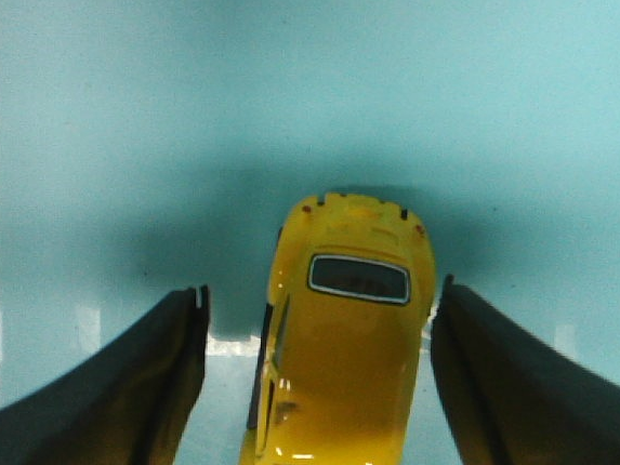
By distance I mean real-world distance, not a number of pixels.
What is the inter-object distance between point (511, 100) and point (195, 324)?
0.395 feet

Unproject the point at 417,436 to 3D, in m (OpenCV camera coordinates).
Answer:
(0.035, 0.067, 0.181)

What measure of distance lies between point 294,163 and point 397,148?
34 mm

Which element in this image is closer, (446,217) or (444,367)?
(444,367)

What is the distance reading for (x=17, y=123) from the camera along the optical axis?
0.543ft

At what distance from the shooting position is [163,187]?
6.68 inches

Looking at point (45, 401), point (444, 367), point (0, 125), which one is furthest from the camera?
point (0, 125)

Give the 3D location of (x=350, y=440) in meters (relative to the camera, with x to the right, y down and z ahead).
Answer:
(0.009, 0.048, 0.126)

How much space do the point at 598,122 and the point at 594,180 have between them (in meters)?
0.018

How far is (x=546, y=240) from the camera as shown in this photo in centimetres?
17.3

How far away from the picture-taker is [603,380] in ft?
0.259

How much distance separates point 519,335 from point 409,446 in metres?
0.101

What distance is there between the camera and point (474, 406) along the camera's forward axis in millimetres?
102

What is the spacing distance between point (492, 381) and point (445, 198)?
0.286 ft

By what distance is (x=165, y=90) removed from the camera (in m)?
0.166

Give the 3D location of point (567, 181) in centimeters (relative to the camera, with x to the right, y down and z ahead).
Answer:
(8.3, -1.7, 17.1)

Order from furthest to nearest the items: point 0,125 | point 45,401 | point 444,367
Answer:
1. point 0,125
2. point 444,367
3. point 45,401

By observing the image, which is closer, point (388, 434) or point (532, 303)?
point (388, 434)

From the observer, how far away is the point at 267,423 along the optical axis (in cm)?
13.1

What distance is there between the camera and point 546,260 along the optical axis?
0.174 meters

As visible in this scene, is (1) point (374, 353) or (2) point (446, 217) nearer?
(1) point (374, 353)

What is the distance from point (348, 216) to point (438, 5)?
0.255 feet

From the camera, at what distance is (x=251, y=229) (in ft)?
0.562
